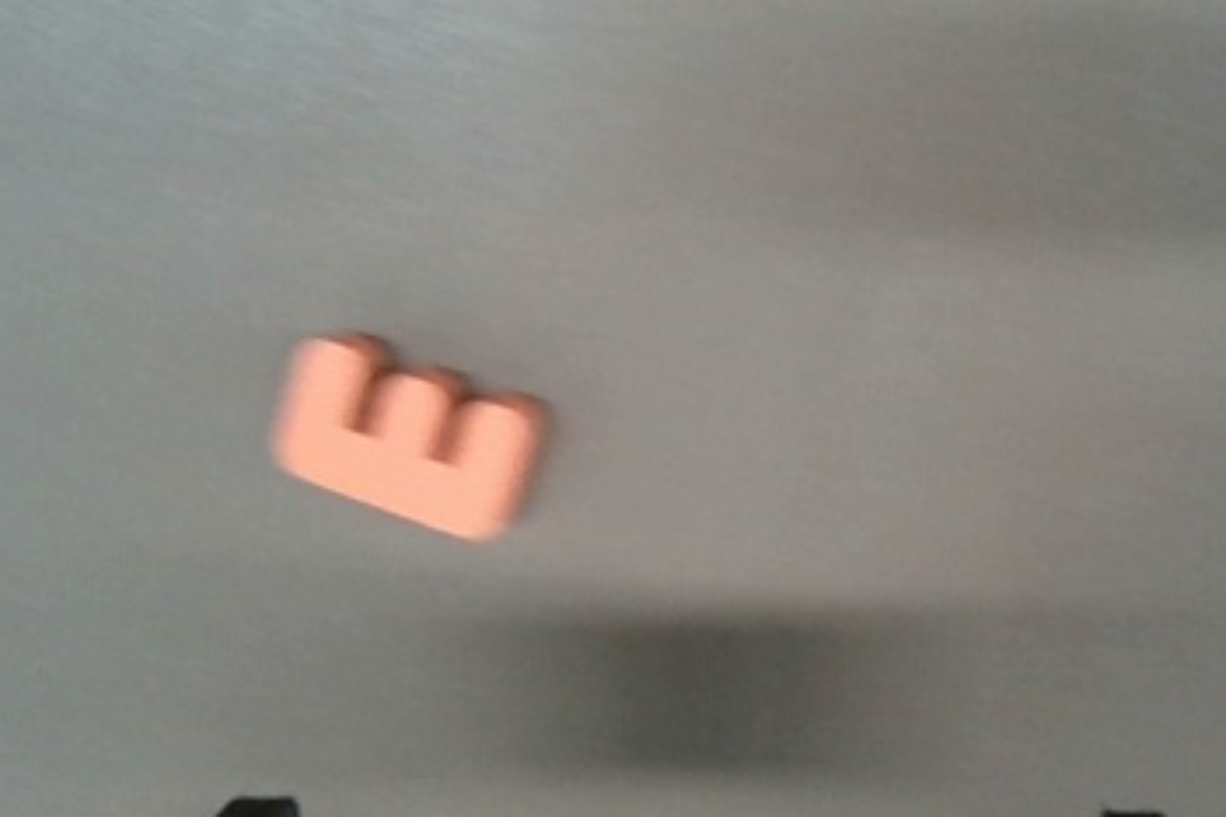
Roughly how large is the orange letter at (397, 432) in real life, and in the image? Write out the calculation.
True size ~ 3.6 cm
Edges: (283, 389), (528, 481)
Size in pixels = sqrt((528 - 283)**2 + (481 - 389)**2) = 262 px
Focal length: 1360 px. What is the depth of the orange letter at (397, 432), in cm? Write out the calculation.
Distance from the camera = focal length * true size / size in pixels = 1360 * 3.6 / 262 = 18.7 cm
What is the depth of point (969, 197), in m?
0.18
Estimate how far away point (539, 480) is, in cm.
19.3
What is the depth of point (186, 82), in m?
0.18
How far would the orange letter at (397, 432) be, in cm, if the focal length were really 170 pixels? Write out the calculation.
Distance from the camera = focal length * true size / size in pixels = 170 * 3.6 / 262 = 2.3 cm
